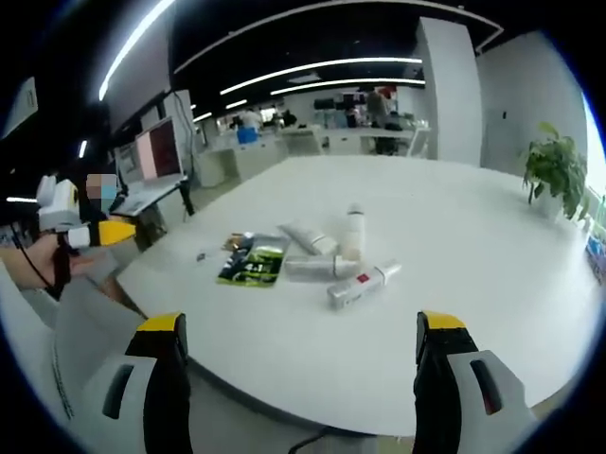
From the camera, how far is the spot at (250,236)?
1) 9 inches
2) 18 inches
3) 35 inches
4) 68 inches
2
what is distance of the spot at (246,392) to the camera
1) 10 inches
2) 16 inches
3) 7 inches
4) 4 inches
3
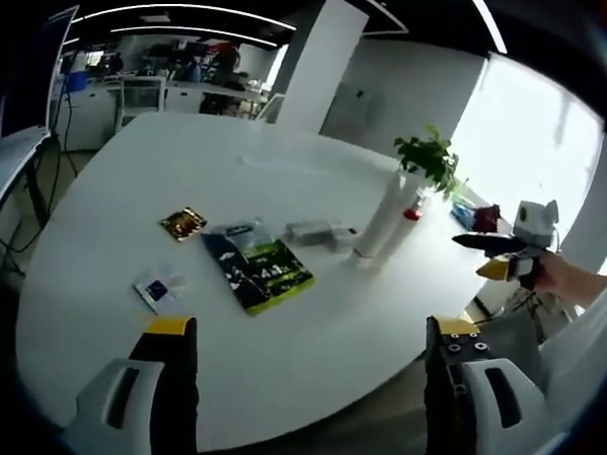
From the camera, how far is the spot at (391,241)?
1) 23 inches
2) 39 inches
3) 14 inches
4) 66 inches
3
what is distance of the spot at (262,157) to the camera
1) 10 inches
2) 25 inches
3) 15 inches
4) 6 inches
2
